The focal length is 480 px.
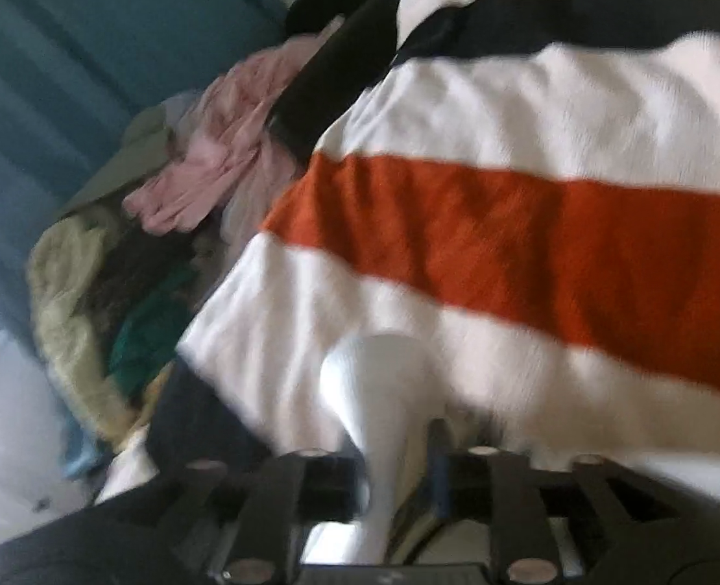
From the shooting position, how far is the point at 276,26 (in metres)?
1.52

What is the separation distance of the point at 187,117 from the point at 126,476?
1.03 metres

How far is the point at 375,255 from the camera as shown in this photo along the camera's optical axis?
0.888 feet

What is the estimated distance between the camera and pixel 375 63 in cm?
84.1

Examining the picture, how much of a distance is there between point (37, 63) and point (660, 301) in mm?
1623

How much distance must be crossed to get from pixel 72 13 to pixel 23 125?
1.292 feet

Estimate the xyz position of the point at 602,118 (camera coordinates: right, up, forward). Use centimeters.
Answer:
(11.8, 8.9, 20.9)

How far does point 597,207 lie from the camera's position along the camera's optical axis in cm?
18.4

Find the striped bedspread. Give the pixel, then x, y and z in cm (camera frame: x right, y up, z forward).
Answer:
(645, 111), at (13.4, 8.9, 19.1)

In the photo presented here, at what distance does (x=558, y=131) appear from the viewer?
0.23m

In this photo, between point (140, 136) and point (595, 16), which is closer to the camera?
point (595, 16)

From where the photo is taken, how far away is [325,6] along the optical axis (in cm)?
132.9

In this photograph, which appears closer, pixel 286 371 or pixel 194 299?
pixel 286 371

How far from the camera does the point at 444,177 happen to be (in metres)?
0.26

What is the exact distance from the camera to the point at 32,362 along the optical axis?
1.23 m

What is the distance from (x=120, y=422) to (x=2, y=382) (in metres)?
0.62

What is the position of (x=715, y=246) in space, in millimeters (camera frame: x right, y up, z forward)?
(123, 18, 136)

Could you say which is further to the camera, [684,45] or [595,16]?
[595,16]
